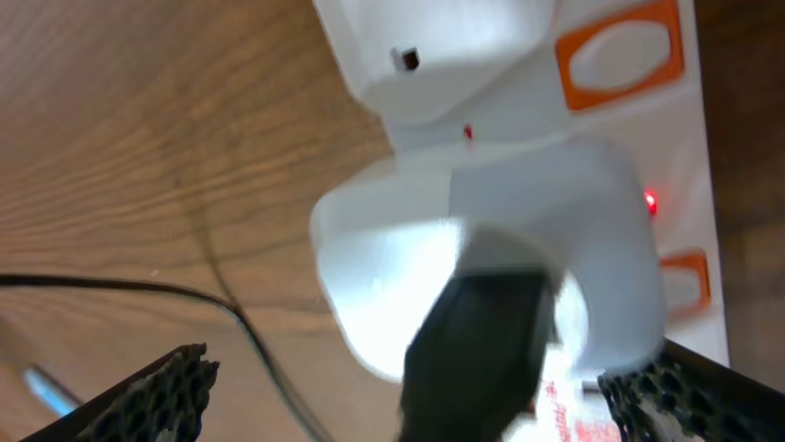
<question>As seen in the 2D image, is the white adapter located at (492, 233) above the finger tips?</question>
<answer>yes</answer>
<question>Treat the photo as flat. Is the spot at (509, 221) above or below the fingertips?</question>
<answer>above</answer>
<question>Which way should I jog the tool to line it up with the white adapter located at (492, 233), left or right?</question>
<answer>right</answer>
